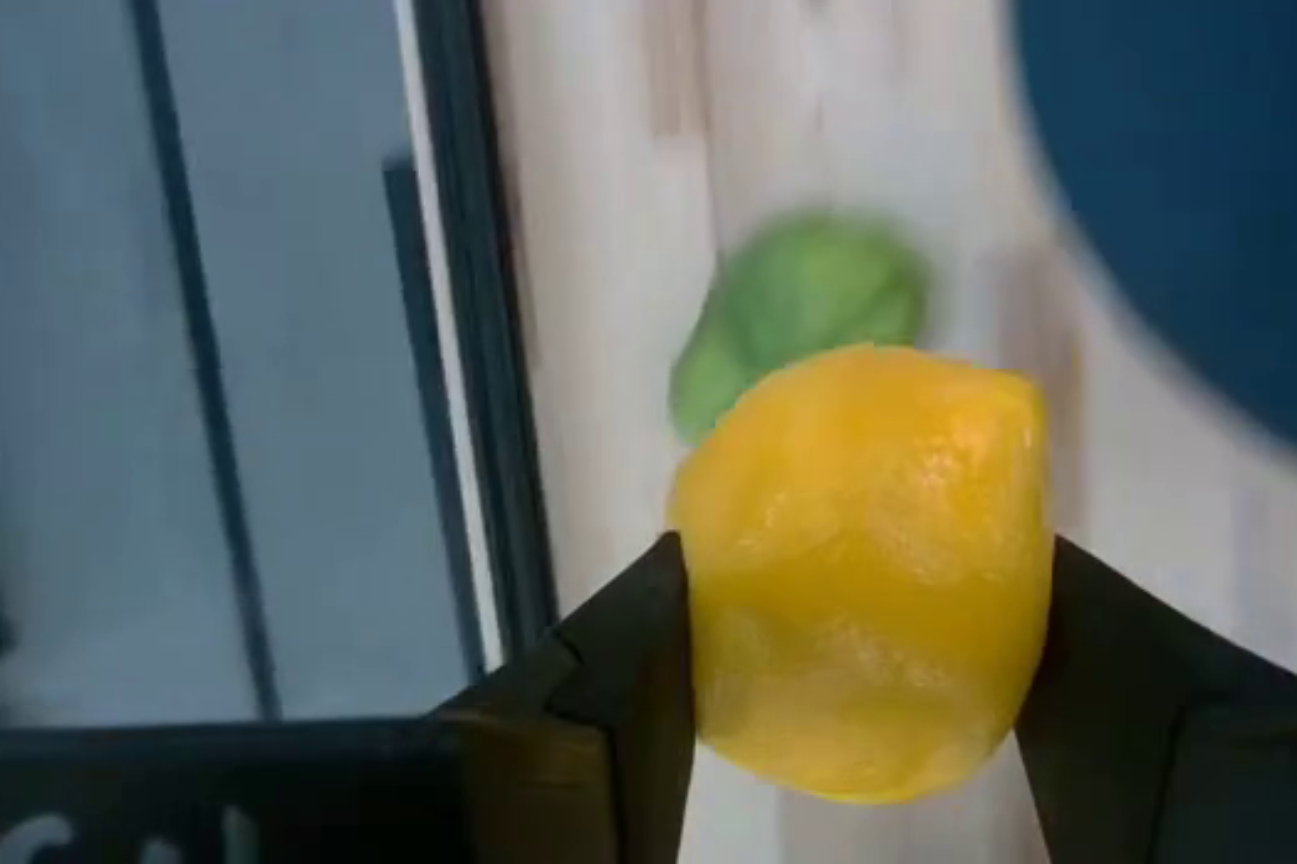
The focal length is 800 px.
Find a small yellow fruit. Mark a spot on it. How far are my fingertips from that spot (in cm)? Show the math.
Where the fingertips would meet: at (836, 566), depth ≈ 11.0 cm
Small yellow fruit: at (857, 508), depth ≈ 8.5 cm
Forward = object depth − fingertip depth = 8.5 − 11.0 = -2.5 cm
Right of the fingertips ≈ 0.0 cm
Down from the fingertips ≈ -1.0 cm
Straight-line distance = √(forward² + right² + down²) = √((-2.5)² + 0.0² + (-1.0)²) = 2.7 cm
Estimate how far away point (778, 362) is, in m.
0.257
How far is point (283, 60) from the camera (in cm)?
146.4
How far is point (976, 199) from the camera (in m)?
0.280
